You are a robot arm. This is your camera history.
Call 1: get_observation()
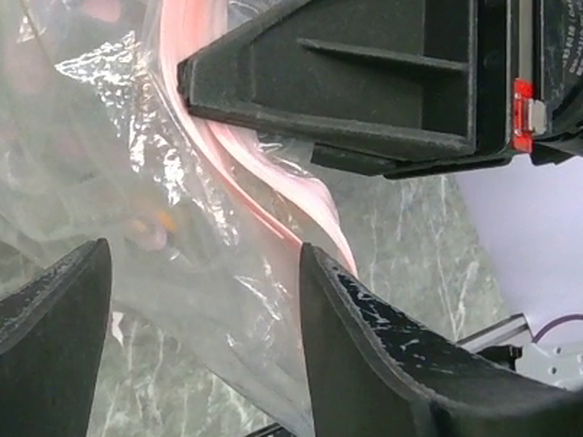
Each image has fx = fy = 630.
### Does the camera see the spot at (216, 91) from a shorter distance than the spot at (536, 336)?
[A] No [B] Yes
B

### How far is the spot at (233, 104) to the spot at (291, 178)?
1 inch

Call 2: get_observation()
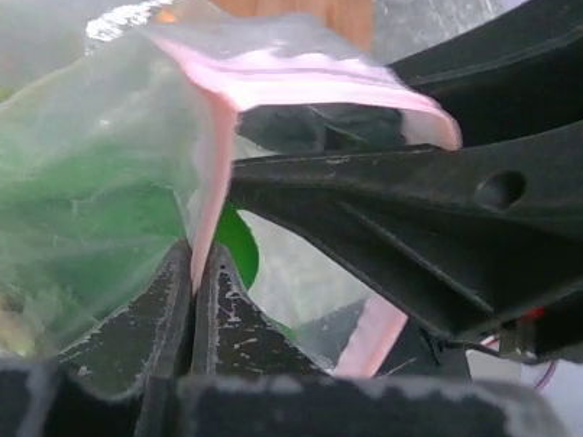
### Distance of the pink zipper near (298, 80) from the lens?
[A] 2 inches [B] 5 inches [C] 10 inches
B

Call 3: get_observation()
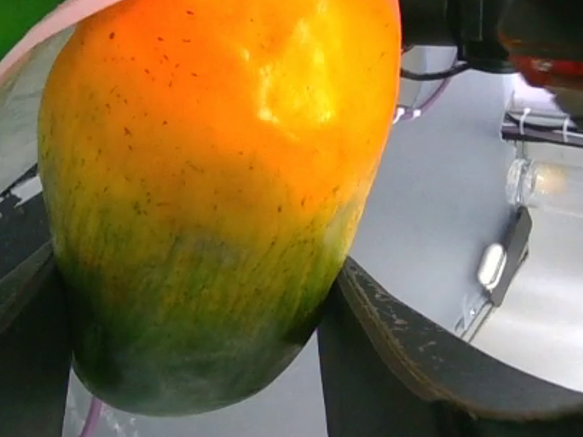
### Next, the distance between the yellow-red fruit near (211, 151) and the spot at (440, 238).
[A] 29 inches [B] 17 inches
A

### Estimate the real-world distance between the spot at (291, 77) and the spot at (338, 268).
2 inches

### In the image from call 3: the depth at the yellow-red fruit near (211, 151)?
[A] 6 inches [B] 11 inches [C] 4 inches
C

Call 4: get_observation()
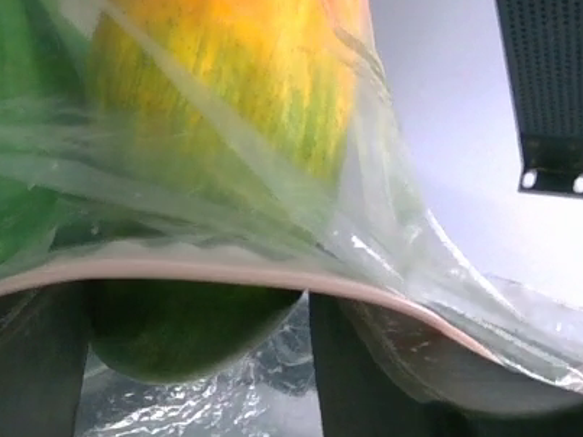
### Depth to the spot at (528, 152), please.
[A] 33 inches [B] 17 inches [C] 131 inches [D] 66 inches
B

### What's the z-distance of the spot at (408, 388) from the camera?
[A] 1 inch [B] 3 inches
B

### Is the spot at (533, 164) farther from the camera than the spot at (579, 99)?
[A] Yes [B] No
A

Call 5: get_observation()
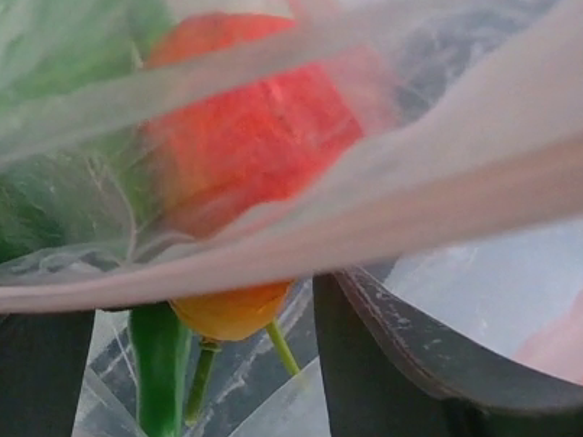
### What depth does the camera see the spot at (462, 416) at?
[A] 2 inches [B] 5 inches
A

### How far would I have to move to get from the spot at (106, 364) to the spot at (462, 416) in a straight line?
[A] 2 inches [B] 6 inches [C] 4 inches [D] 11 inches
D

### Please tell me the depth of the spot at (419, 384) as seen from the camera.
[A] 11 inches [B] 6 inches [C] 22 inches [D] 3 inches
D

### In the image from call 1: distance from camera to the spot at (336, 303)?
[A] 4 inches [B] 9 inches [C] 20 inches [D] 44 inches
A

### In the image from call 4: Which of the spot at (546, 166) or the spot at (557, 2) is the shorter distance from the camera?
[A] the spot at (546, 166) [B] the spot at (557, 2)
B

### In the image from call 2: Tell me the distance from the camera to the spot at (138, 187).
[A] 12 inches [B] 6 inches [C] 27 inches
B

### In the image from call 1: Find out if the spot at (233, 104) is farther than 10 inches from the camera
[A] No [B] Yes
A

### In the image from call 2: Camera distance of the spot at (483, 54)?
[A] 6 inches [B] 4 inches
A

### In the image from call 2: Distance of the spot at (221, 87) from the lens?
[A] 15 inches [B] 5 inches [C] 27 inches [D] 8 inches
B

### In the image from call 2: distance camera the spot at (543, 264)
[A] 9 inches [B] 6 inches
B

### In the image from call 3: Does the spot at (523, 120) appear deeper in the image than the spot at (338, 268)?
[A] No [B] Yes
B

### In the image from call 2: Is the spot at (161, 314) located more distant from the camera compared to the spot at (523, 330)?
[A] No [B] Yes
A

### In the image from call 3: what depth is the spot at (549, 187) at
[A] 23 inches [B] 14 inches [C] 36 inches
C

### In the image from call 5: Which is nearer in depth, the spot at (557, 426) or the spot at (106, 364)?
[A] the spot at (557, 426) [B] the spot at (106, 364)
A

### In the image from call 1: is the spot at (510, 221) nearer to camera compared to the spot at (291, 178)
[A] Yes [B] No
B

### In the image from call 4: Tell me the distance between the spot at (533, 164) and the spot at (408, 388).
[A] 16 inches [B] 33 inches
A

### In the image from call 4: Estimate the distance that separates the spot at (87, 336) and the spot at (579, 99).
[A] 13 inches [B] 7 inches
A

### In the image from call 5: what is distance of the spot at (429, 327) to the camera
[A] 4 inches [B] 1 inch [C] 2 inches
A

